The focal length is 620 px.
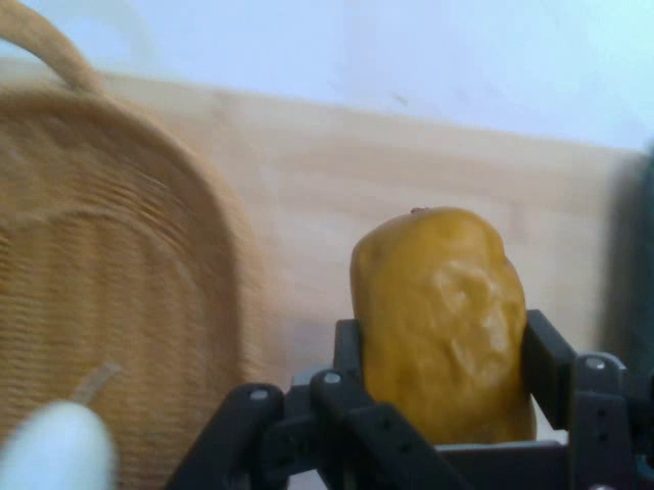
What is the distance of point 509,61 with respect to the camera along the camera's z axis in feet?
1.313

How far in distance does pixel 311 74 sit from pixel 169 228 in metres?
0.138

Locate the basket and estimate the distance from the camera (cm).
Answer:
(123,296), 35.9 cm

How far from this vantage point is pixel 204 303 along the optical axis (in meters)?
0.355

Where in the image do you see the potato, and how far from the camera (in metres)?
(445,316), 0.161 metres

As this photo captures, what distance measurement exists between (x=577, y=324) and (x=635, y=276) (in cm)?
4.5

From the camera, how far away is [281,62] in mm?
409

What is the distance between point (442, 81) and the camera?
39.8cm

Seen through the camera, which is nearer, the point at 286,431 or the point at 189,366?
the point at 286,431

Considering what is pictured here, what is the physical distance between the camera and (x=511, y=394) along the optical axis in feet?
0.526

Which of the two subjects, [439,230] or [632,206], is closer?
[439,230]

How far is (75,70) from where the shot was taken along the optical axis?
1.017ft

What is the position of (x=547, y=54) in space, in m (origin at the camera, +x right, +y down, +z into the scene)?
(0.141, -0.122, 0.400)

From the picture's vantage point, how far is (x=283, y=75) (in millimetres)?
406

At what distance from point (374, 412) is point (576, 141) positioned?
1.038ft

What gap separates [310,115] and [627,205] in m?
0.199

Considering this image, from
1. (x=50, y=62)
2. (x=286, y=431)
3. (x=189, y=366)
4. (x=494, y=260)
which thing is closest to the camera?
(x=286, y=431)

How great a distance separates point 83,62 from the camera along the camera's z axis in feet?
1.020

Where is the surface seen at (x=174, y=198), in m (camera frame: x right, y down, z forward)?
(-0.087, -0.026, 0.352)
